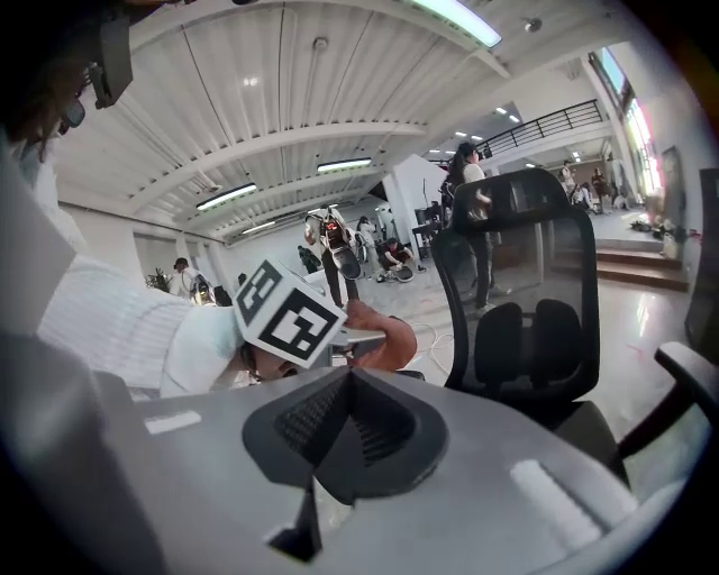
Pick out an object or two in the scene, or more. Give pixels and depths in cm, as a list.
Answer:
- cloth (390, 343): 25.7 cm

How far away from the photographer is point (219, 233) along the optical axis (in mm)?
4390

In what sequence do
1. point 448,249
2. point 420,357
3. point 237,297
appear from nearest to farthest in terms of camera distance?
point 237,297, point 448,249, point 420,357

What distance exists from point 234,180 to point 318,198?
114.85 inches

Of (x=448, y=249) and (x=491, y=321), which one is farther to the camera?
(x=448, y=249)

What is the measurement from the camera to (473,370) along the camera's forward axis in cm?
40.2

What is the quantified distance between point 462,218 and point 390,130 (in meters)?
3.35

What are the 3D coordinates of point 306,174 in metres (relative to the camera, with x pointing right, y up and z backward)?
(-1.220, 2.677, -3.765)

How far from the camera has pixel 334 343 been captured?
0.587ft

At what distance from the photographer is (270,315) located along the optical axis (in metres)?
0.13

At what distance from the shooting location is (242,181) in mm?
2875

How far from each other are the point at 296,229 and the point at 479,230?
5527 millimetres

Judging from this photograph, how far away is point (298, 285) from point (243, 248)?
5.91 metres

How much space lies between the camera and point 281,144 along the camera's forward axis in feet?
6.72

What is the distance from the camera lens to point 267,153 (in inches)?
93.24

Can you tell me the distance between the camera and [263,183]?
11.092 feet

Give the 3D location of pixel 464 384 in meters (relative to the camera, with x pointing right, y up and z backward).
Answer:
(0.335, -0.316, -0.417)

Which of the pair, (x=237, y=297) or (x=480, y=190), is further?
(x=480, y=190)
